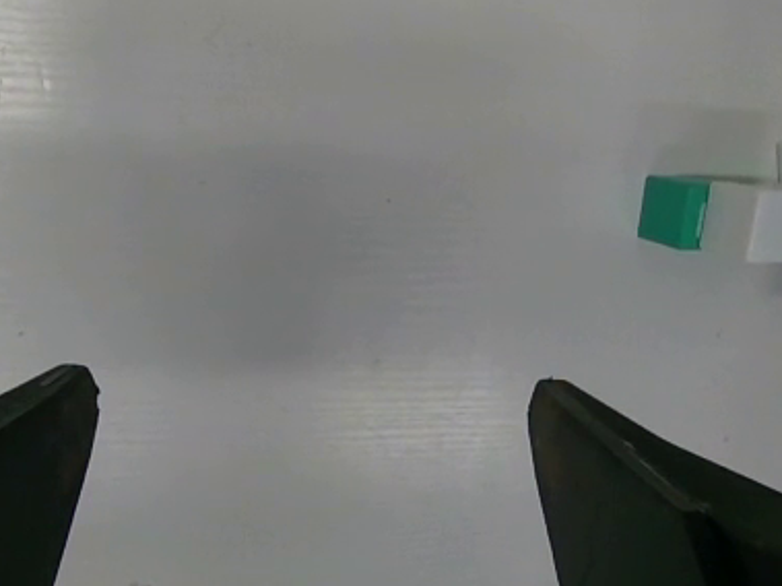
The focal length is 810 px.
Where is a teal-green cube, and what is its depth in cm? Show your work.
Position in the image: (673, 215)
Edges: (668, 245), (679, 178)
Apparent size = sqrt((679 - 668)**2 + (245 - 178)**2) = 68 px
Actual size ~ 3.0 cm
Distance from the camera = focal length * actual size / apparent size = 810 * 3.0 / 68 = 35.7 cm
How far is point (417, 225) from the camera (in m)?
0.347
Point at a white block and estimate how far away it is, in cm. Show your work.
Position in the image: (760, 221)
Edges: (767, 262), (775, 186)
Apparent size = sqrt((775 - 767)**2 + (262 - 186)**2) = 76 px
Actual size ~ 3.1 cm
Distance from the camera = focal length * actual size / apparent size = 810 * 3.1 / 76 = 33.0 cm
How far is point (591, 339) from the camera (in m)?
0.390
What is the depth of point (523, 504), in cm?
40.4
